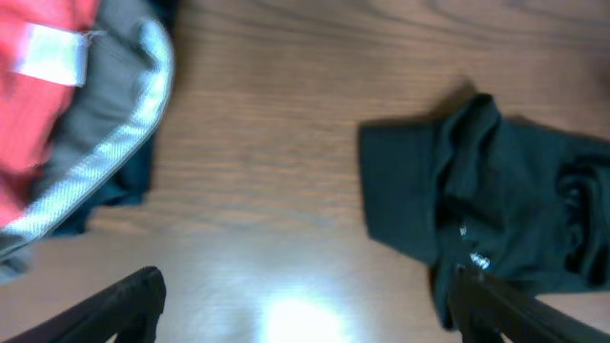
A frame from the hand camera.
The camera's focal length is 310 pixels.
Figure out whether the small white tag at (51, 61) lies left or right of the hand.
left
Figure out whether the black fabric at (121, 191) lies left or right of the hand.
left
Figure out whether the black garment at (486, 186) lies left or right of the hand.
right
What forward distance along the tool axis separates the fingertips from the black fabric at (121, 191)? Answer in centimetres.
16.2 centimetres
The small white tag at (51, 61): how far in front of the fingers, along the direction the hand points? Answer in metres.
0.135 metres
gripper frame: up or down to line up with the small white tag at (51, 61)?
up
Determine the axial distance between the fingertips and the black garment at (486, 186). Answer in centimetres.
20.1 centimetres
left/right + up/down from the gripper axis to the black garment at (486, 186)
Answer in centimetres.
18.0 centimetres right, 7.7 centimetres down
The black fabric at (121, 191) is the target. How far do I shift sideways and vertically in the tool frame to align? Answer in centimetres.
16.2 centimetres left, 6.1 centimetres down
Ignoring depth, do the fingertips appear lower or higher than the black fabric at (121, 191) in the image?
lower
